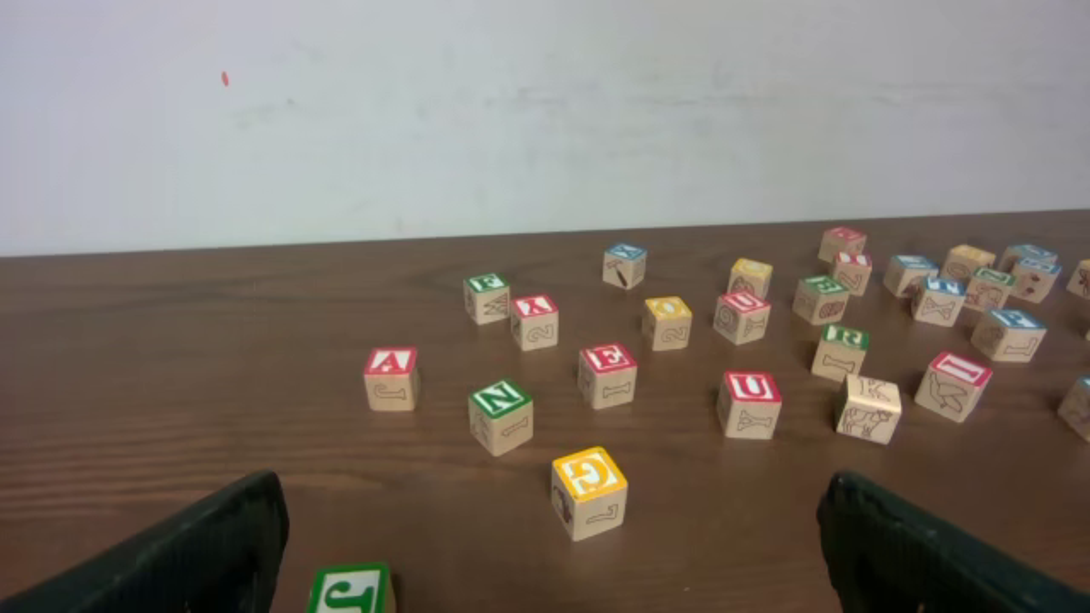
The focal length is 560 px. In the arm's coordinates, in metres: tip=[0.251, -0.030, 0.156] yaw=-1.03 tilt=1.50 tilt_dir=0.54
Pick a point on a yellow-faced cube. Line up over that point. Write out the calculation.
Yellow-faced cube: pixel (588, 492)
Going straight down, the gripper lands: below the picture
Gap right in the picture ≈ 0.024 m
Gap up in the picture ≈ 0.125 m
Picture right, in the arm's axes = (cos(yaw), sin(yaw)) = (cos(-1.03), sin(-1.03)) = (0.515, -0.857)
Picture up, in the arm's axes = (-sin(yaw), cos(yaw)) = (0.857, 0.515)
Move = gap right * picture right + gap up * picture up = 0.024 * (0.515, -0.857) + 0.125 * (0.857, 0.515) = (0.119, 0.044) m
Target = tip + move = (0.251, -0.030) + (0.119, 0.044) = (0.370, 0.014) m
Distance to move = sqrt(0.119^2 + 0.044^2) = 0.127 m
Lined up before moving (within 0.02 m)? 0.127 >= 0.02, so no
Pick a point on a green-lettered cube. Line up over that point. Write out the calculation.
Green-lettered cube: pixel (501, 402)
Going straight down, the gripper lands: below the picture
Gap right in the picture ≈ -0.025 m
Gap up in the picture ≈ 0.191 m
Picture right, in the arm's axes = (cos(yaw), sin(yaw)) = (cos(-1.03), sin(-1.03)) = (0.515, -0.857)
Picture up, in the arm's axes = (-sin(yaw), cos(yaw)) = (0.857, 0.515)
Move = gap right * picture right + gap up * picture up = -0.025 * (0.515, -0.857) + 0.191 * (0.857, 0.515) = (0.151, 0.120) m
Target = tip + move = (0.251, -0.030) + (0.151, 0.120) = (0.402, 0.090) m
Distance to move = sqrt(0.151^2 + 0.120^2) = 0.193 m
Lined up before moving (within 0.02 m)? 0.193 >= 0.02, so no
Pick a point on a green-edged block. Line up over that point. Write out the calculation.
Green-edged block: pixel (349, 590)
Going straight down, the gripper lands: below the picture
Gap right in the picture ≈ -0.078 m
Gap up in the picture ≈ 0.072 m
Picture right, in the arm's axes = (cos(yaw), sin(yaw)) = (cos(-1.03), sin(-1.03)) = (0.515, -0.857)
Picture up, in the arm's axes = (-sin(yaw), cos(yaw)) = (0.857, 0.515)
Move = gap right * picture right + gap up * picture up = -0.078 * (0.515, -0.857) + 0.072 * (0.857, 0.515) = (0.022, 0.104) m
Target = tip + move = (0.251, -0.030) + (0.022, 0.104) = (0.273, 0.074) m
Distance to move = sqrt(0.022^2 + 0.104^2) = 0.106 m
Lined up before moving (within 0.02 m)? 0.106 >= 0.02, so no
